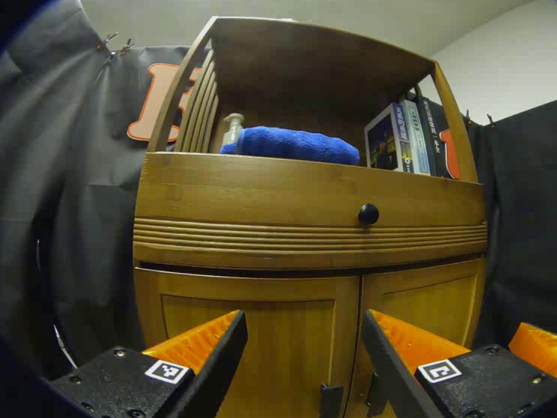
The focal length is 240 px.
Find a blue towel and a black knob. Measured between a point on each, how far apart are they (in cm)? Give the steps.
Blue towel: pixel (295, 145), depth ≈ 29.8 cm
Black knob: pixel (367, 213), depth ≈ 26.1 cm
Offset in the image plane ≈ 12.8 cm
Depth offset = 29.8 - 26.1 = 3.7 cm
Straight-line distance = √(offset in the image plane² + depth offset²) = √(12.8² + 3.7²) = 13.3 cm
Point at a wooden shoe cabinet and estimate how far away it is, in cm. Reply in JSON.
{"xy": [306, 193], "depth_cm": 25.9}
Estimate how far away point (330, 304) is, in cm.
25.5
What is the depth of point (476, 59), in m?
1.108
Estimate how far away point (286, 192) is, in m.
0.254
